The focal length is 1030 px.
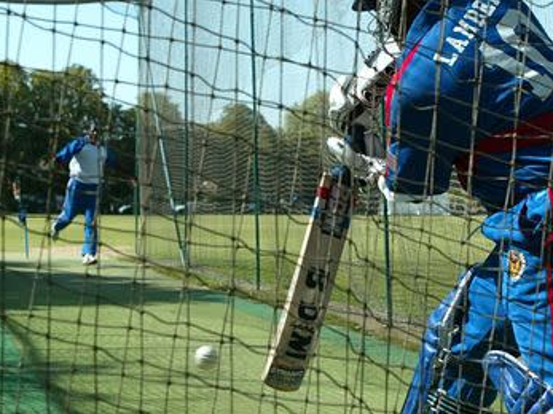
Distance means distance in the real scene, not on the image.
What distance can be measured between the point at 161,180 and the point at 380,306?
5.43 meters

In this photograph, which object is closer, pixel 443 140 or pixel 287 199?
pixel 443 140

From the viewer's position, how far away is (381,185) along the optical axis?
3.37 m

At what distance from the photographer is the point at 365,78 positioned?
11.1ft

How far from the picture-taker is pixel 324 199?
355 centimetres

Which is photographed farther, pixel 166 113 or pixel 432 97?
pixel 166 113

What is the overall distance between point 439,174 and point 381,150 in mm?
304

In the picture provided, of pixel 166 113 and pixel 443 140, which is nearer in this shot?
pixel 443 140

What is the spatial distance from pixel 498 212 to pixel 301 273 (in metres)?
0.71

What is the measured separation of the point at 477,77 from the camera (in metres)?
3.08

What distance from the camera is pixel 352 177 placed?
3.55m

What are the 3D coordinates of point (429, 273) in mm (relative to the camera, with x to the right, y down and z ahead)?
(1053, 455, 7137)

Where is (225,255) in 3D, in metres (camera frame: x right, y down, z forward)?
(-0.63, 0.60, 12.68)

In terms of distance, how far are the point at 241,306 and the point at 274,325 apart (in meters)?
6.23

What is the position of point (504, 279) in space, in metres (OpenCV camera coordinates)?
(0.69, 0.22, 3.14)

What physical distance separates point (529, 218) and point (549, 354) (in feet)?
1.30

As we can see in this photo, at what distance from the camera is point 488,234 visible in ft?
10.6

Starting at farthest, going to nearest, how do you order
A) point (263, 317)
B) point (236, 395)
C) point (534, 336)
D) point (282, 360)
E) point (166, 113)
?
1. point (166, 113)
2. point (263, 317)
3. point (236, 395)
4. point (282, 360)
5. point (534, 336)

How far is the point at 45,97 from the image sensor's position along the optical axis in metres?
5.72

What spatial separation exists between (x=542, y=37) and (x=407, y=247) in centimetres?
412

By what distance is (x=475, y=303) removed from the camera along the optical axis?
10.7 feet

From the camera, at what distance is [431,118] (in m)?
3.12

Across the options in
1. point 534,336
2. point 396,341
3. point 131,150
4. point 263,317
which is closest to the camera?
point 534,336
